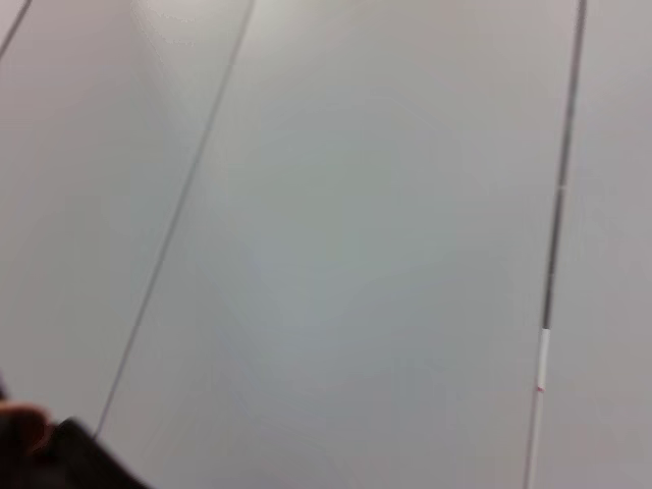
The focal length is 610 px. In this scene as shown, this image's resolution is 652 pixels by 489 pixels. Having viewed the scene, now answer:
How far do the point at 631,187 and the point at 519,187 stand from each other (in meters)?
0.098

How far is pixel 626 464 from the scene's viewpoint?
18.90 inches

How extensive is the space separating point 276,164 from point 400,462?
33.5 centimetres

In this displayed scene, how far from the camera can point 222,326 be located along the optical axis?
608 millimetres

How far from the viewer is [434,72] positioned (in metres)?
0.679

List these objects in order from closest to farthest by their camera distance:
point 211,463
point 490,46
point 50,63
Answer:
point 211,463 → point 490,46 → point 50,63

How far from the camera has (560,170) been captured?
0.597 m

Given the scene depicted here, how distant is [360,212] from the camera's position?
2.060 feet

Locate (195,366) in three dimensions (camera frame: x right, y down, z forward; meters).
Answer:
(-0.133, 0.116, 0.596)

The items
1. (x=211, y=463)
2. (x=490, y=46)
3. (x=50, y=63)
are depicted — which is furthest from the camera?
(x=50, y=63)

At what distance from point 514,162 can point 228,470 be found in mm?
395

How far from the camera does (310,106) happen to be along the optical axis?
0.700 m

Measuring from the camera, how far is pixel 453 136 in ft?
2.101

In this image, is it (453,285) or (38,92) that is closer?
(453,285)

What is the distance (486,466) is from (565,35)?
44.9 cm

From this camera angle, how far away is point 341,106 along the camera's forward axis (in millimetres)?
690

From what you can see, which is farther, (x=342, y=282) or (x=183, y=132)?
(x=183, y=132)

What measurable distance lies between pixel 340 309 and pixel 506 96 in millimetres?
283

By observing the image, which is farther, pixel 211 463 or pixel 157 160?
pixel 157 160

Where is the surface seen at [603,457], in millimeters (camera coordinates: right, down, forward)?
(211, 166, 486)

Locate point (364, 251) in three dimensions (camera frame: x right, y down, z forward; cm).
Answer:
(3.1, 0.5, 60.8)

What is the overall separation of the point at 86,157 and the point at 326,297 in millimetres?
361

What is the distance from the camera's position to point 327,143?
0.673 m
